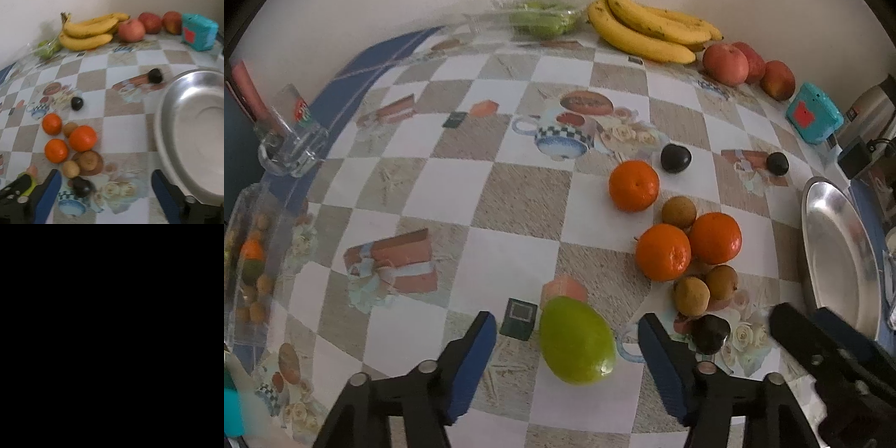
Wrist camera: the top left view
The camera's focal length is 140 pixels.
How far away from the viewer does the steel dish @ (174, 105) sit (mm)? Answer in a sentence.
The estimated depth of the steel dish @ (174, 105) from the camera is 197 mm.

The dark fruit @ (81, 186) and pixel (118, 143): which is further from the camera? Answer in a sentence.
In terms of distance to the camera, between the dark fruit @ (81, 186) and pixel (118, 143) the larger belongs to pixel (118, 143).

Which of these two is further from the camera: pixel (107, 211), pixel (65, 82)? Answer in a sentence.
Of pixel (107, 211) and pixel (65, 82), the one sitting further away is pixel (65, 82).

